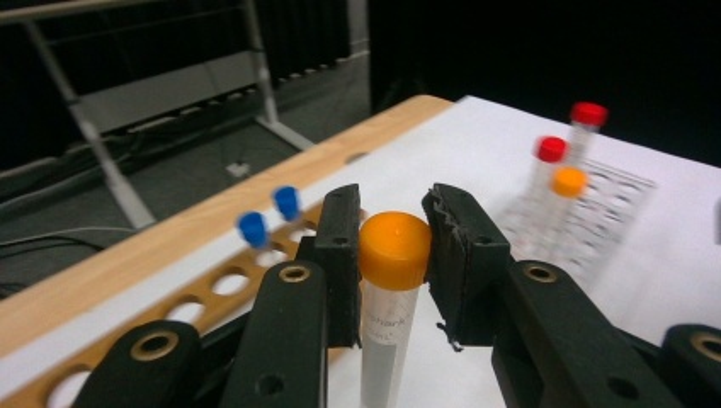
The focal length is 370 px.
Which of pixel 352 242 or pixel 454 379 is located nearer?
pixel 352 242

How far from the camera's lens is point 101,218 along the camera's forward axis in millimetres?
1397

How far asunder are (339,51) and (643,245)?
2.501m

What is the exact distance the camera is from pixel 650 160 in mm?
462

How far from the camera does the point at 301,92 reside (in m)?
2.259

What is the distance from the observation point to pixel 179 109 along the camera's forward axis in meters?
2.030

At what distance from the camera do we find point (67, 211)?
1.439 m

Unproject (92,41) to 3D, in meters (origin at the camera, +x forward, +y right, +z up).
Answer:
(1.532, -1.122, 0.683)

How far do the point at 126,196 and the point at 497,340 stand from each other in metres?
1.663

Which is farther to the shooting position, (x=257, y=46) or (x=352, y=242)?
(x=257, y=46)

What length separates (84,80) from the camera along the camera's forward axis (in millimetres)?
1572

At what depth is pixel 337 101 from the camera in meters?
2.123

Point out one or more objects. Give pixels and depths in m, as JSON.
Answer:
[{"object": "orange-capped tube", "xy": [391, 281], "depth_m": 0.087}]

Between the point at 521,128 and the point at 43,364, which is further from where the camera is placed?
the point at 521,128

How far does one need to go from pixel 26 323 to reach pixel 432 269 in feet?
1.349

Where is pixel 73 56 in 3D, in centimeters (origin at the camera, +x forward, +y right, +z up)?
(151.6, -118.7, 61.2)

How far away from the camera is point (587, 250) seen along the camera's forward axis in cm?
25.8

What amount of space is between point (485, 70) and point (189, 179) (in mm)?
1247
